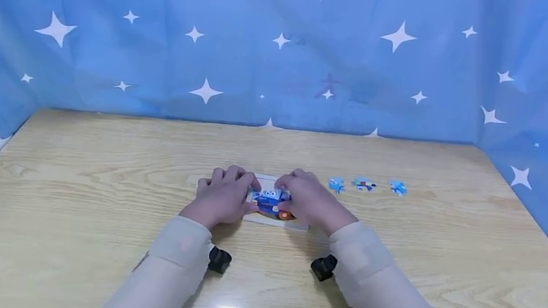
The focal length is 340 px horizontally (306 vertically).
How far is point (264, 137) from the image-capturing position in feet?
2.362

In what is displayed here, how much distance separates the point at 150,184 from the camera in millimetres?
598

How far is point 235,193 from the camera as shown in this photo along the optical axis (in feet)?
1.769

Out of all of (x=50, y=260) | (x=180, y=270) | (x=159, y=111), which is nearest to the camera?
(x=180, y=270)

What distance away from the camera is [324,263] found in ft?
1.596

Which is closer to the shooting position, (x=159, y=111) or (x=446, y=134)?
(x=159, y=111)

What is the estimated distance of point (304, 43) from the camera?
623mm

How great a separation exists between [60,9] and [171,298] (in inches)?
19.33

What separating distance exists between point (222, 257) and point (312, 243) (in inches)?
6.04

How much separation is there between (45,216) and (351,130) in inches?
23.79

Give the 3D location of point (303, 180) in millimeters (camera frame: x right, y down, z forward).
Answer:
(46, 45, 543)

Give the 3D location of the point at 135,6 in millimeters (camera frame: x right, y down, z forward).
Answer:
(-231, -272, 525)

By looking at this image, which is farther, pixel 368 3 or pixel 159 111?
pixel 159 111

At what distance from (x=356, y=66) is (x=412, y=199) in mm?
301

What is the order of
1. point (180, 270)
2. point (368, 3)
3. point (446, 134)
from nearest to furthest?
point (180, 270) → point (368, 3) → point (446, 134)

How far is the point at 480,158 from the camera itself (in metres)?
0.787

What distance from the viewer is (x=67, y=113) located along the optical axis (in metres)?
0.680

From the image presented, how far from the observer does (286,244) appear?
557 mm

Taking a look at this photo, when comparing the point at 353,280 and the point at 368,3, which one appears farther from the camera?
the point at 368,3

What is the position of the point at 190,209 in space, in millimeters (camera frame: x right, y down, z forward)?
(-117, 85, 484)

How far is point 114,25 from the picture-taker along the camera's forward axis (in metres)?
0.541

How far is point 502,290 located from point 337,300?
0.267 m

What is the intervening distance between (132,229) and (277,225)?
22.7 cm
